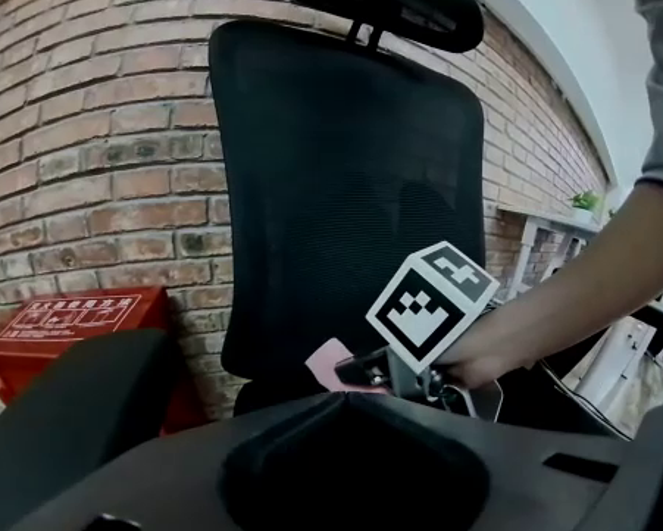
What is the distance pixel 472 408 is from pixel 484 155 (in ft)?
2.493

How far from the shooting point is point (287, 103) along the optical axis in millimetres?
276

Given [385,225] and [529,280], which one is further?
[529,280]

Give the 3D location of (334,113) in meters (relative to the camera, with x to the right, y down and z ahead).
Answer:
(0.002, -0.224, 0.298)

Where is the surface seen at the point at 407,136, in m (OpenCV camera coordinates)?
(0.125, -0.221, 0.339)

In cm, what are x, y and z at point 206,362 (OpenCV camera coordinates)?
(-31.2, 23.4, 48.3)

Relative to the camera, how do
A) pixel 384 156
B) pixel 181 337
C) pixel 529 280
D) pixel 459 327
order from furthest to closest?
pixel 529 280, pixel 181 337, pixel 384 156, pixel 459 327

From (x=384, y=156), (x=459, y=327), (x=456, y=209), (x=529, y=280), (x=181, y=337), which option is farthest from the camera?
(x=529, y=280)

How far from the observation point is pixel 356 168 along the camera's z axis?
310 millimetres

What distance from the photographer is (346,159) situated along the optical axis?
30.5 centimetres

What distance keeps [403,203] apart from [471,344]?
250 mm

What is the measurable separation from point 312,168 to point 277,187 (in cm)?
5.5

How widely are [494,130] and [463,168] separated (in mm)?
449

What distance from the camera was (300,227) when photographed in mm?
288

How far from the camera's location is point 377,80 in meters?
0.323

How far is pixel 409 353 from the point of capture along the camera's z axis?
0.148m

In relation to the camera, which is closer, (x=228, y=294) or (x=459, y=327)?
(x=459, y=327)

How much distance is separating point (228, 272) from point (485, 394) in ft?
1.555

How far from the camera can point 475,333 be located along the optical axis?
145 mm

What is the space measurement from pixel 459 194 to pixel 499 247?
1.942ft

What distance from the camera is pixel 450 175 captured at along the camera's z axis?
366 mm

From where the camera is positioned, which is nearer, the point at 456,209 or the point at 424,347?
the point at 424,347

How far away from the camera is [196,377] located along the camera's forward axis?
0.483 m
